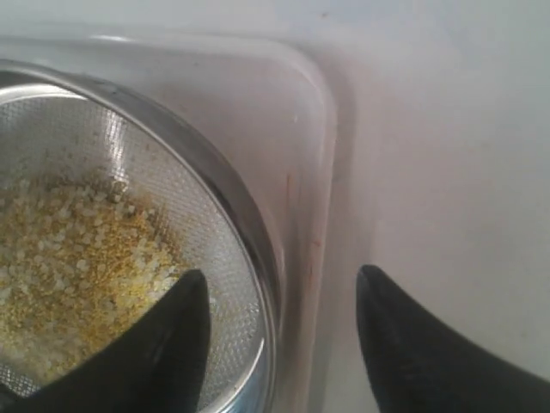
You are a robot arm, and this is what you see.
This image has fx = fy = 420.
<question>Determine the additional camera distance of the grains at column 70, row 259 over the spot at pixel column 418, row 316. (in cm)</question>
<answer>Looks like 11.5 centimeters.</answer>
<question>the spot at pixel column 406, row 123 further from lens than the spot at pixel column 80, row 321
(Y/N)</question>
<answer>N</answer>
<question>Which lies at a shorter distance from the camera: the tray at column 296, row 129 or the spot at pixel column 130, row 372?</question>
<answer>The spot at pixel column 130, row 372 is closer.</answer>
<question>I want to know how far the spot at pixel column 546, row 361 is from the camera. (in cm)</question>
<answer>Roughly 18.0 centimeters.</answer>
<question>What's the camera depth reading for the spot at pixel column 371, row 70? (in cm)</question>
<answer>I'd say 17.1 centimeters.</answer>
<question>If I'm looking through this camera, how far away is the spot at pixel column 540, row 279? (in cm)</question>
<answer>Around 17.4 centimeters.</answer>
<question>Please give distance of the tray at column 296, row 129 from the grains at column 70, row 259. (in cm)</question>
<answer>Around 12.4 centimeters.</answer>
